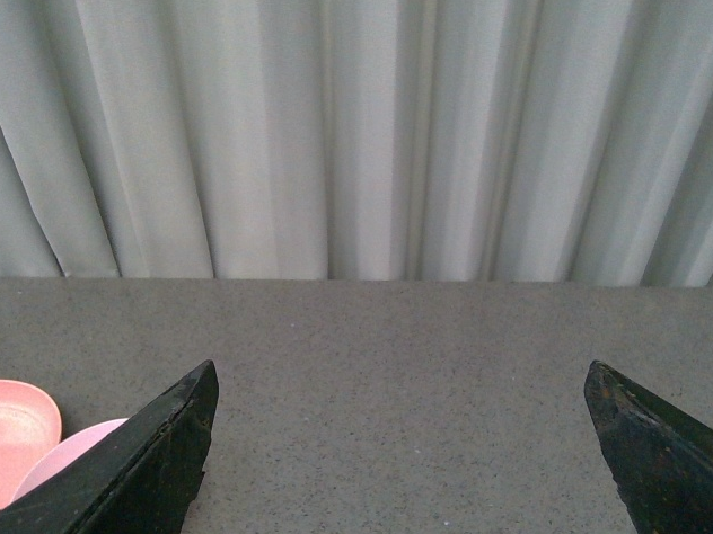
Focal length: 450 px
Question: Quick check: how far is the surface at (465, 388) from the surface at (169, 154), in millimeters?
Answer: about 467 millimeters

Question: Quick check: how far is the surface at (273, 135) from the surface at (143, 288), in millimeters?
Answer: about 303 millimeters

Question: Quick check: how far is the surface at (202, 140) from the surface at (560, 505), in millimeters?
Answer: about 580 millimeters

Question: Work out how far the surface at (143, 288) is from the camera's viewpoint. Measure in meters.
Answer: about 0.664 meters

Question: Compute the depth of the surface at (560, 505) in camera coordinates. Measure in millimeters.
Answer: about 382 millimeters

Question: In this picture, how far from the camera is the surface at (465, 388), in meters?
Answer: about 0.498 meters

